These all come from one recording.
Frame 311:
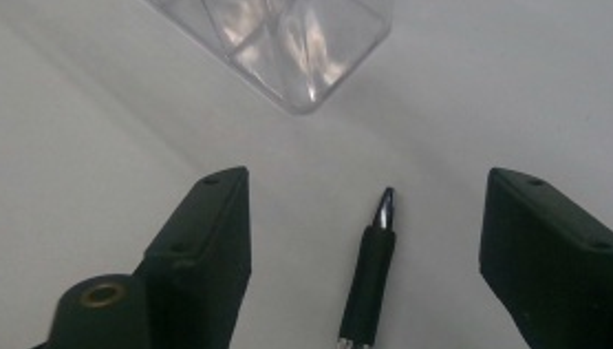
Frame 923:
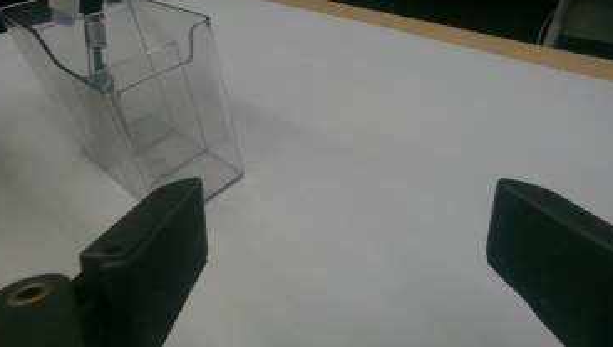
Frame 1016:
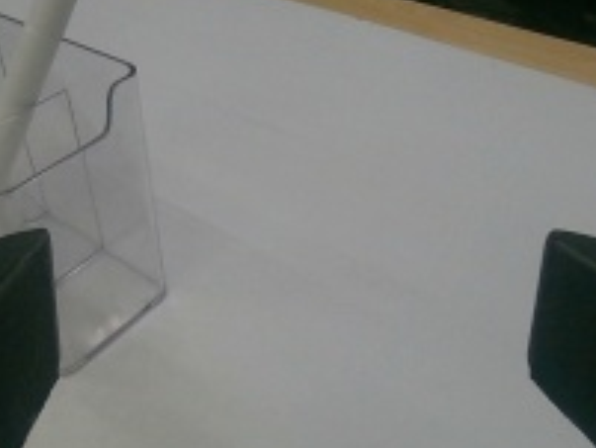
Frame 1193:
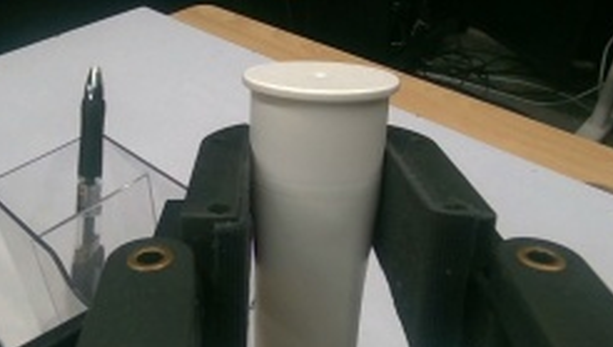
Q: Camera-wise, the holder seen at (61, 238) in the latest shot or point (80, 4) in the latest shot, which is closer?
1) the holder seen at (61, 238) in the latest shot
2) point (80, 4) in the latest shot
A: 1
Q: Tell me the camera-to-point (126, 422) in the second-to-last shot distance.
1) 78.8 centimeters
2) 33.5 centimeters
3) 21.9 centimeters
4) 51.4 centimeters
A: 3
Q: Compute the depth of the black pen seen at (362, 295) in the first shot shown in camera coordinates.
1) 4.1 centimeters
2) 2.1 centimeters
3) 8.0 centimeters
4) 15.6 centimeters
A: 4
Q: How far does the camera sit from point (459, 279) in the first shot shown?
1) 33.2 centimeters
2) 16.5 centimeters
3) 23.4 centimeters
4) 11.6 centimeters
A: 2
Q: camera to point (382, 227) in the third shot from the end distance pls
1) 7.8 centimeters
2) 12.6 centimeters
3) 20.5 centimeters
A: 3
